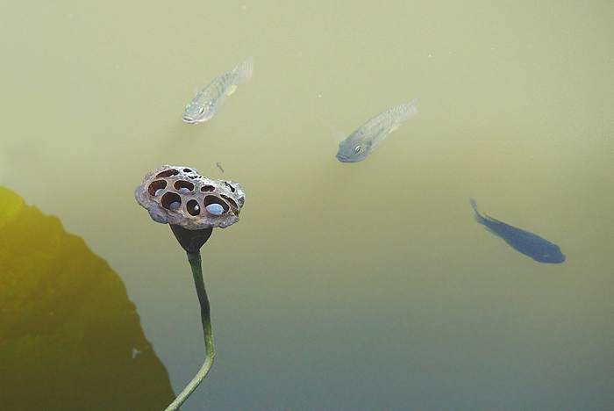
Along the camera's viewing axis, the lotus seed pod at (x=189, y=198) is 541 mm out.
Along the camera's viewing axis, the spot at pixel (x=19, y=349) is 808 mm out.
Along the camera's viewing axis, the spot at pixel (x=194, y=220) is 535 mm out.
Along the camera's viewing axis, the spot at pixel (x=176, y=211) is 534 mm out.
